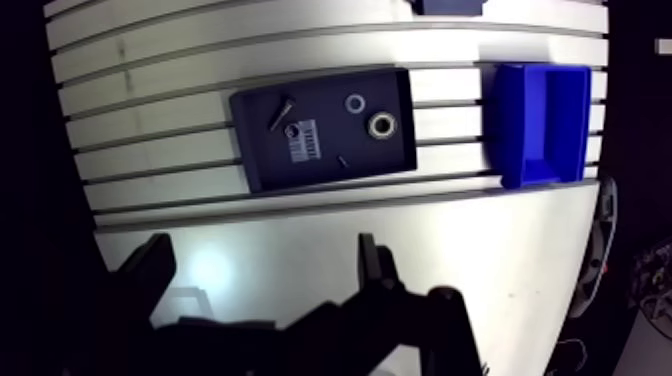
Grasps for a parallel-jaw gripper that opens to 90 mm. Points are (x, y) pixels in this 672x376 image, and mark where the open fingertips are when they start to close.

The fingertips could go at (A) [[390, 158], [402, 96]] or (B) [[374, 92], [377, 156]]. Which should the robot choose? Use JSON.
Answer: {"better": "B", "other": "slips"}

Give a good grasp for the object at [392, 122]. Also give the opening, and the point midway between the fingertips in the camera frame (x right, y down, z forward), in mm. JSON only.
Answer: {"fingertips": [[378, 145], [381, 103]], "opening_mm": 52, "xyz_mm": [59, -90, 462]}

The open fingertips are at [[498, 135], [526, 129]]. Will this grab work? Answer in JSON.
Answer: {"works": true}

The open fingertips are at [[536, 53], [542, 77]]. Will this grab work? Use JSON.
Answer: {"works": true}

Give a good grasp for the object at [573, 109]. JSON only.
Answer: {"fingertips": [[496, 125], [529, 118]]}

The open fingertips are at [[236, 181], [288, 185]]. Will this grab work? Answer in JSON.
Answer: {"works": false, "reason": "finger_hits_object"}

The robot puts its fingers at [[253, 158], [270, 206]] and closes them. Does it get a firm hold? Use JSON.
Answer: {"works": false, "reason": "finger_hits_object"}

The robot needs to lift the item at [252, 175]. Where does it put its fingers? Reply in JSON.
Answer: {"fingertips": [[316, 67], [320, 91]]}

